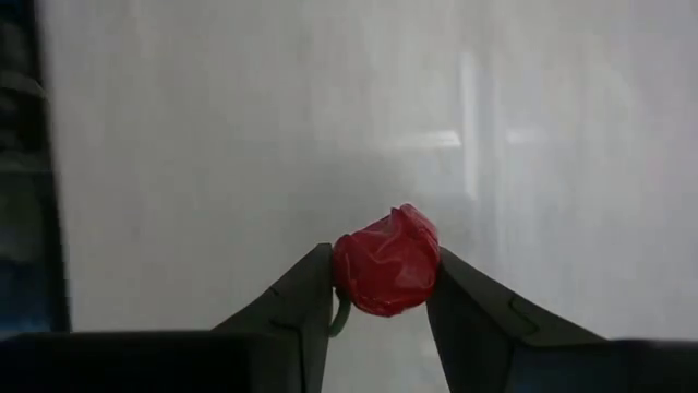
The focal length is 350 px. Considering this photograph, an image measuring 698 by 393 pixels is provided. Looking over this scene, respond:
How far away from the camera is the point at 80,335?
0.115 feet

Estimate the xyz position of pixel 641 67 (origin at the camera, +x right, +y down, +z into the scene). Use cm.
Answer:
(14.8, -6.7, 17.9)

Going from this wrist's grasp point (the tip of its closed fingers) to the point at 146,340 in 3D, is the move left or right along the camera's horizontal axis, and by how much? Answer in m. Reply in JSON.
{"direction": "left", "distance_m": 0.031}

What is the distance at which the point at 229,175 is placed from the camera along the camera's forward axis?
0.194m

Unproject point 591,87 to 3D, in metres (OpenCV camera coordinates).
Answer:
(0.124, -0.057, 0.181)

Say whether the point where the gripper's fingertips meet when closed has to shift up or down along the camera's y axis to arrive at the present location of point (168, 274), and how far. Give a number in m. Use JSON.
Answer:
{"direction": "down", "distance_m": 0.025}

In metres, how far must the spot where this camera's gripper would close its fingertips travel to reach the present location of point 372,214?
0.082

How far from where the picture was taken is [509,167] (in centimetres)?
18.5

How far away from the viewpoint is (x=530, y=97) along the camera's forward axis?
0.183 meters

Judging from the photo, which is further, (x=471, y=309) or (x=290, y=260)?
(x=290, y=260)

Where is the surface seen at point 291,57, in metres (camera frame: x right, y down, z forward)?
(-0.032, -0.075, 0.189)

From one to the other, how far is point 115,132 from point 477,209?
203mm

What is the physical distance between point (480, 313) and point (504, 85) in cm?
15.0

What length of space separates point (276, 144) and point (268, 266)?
0.221ft

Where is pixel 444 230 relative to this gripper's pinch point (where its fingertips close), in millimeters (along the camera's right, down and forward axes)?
(39, -1, 80)

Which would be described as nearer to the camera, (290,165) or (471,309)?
(471,309)

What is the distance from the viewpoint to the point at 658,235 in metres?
0.182

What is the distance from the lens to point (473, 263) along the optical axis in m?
0.189

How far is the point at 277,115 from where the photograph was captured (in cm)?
19.1

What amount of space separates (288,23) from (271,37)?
1.2cm

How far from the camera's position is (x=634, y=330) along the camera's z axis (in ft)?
0.607

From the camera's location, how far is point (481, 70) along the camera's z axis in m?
0.184

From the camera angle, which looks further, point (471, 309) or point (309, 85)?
point (309, 85)

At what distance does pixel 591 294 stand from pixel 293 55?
8.01 inches

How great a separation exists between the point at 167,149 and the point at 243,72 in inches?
2.36
